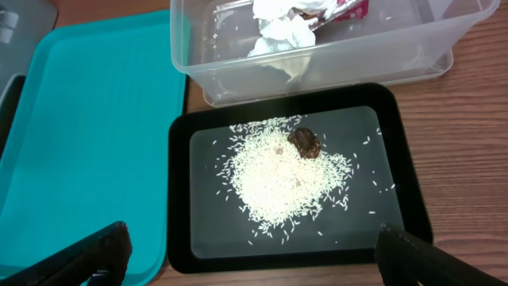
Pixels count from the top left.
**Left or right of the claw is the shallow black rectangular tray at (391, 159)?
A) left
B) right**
B

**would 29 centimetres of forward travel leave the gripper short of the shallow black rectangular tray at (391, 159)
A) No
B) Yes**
A

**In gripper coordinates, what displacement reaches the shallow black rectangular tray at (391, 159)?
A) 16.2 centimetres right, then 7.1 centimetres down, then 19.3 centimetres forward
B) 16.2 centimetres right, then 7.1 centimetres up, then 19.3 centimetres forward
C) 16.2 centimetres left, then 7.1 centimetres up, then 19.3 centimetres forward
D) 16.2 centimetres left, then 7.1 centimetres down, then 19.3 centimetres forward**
A

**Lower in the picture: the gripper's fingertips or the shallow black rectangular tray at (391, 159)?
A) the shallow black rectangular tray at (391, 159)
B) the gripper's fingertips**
B

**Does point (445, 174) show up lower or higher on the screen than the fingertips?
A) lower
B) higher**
B

